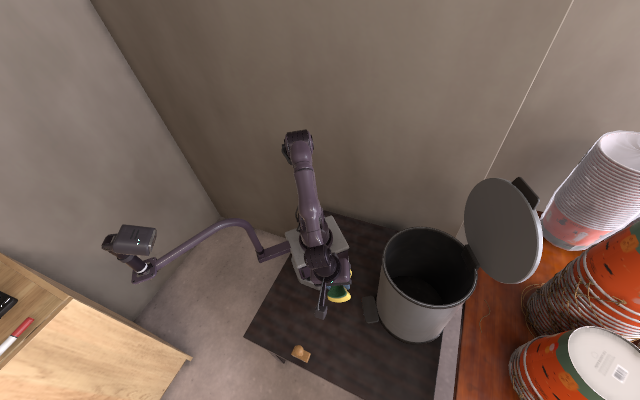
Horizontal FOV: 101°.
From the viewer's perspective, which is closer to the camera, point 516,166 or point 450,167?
point 450,167

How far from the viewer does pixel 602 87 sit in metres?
0.82

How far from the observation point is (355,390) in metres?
0.85

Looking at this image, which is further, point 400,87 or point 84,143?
point 84,143

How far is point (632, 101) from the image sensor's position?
2.678 ft

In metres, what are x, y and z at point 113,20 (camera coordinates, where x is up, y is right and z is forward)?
(0.696, -0.801, 1.035)

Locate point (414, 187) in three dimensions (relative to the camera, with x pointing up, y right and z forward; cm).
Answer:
(4.8, 36.0, 101.6)

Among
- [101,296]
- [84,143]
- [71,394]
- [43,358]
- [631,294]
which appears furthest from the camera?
[101,296]

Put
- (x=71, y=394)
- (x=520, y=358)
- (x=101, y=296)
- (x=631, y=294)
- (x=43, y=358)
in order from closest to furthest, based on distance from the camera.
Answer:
(x=631, y=294)
(x=520, y=358)
(x=43, y=358)
(x=71, y=394)
(x=101, y=296)

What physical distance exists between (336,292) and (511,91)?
0.68m

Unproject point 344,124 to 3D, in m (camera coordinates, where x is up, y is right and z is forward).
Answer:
(0.266, 0.086, 0.940)

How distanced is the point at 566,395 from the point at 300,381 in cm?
102.9

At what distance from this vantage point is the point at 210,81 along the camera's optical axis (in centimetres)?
105.6

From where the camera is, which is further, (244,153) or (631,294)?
(244,153)

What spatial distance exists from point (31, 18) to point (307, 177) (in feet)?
3.66

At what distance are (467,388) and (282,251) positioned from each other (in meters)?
0.68

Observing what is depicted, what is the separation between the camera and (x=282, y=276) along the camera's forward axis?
1.13 metres

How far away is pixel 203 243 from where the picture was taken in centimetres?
184.7

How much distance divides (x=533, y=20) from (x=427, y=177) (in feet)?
1.64

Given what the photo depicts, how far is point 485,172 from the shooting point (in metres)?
0.85

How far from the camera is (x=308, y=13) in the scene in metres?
0.73

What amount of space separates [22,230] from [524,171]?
6.501ft

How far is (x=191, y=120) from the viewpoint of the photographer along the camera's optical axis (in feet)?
4.23
